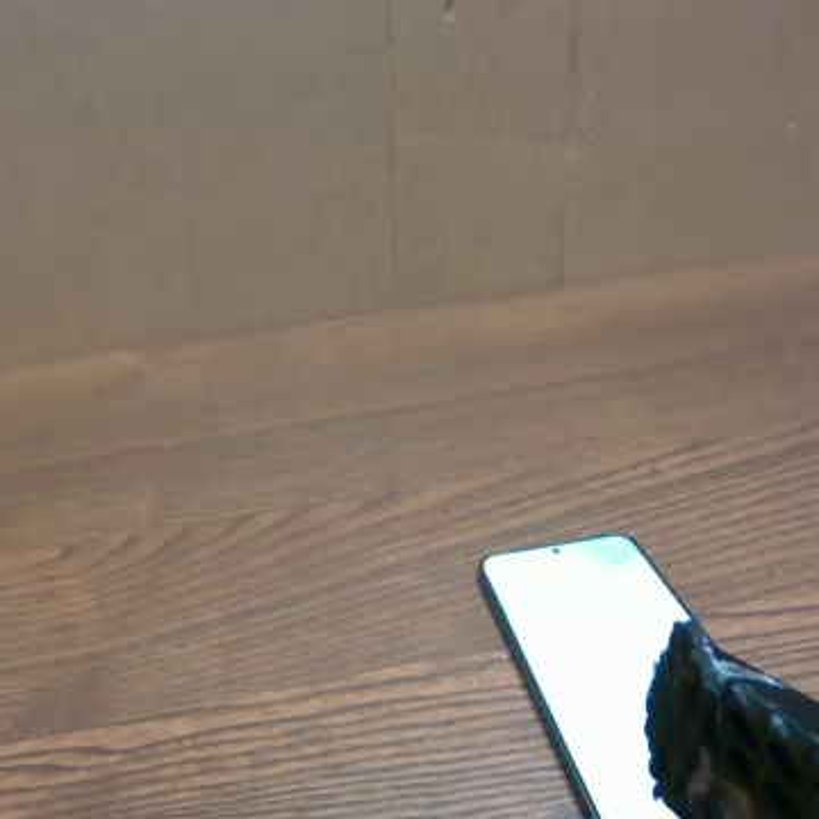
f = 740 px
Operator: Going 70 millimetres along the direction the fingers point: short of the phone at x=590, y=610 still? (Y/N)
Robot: Y
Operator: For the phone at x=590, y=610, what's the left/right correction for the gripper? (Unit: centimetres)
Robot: right: 12.1
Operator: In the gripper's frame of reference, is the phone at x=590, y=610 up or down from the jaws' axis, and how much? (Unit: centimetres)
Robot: down: 14.5
